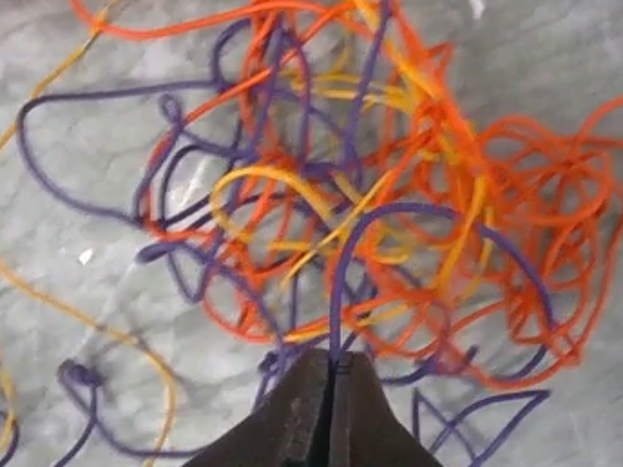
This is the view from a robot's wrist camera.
Q1. Give me the direct distance from the surface at <551, 408> to the surface at <120, 37>.
A1. 158 mm

Q2. Can you measure the surface at <89, 239> to the surface at <341, 308>?
A2. 76 mm

Q3. I'm wondering how far the surface at <596, 80> is from the surface at <288, 353>.
A3. 112 mm

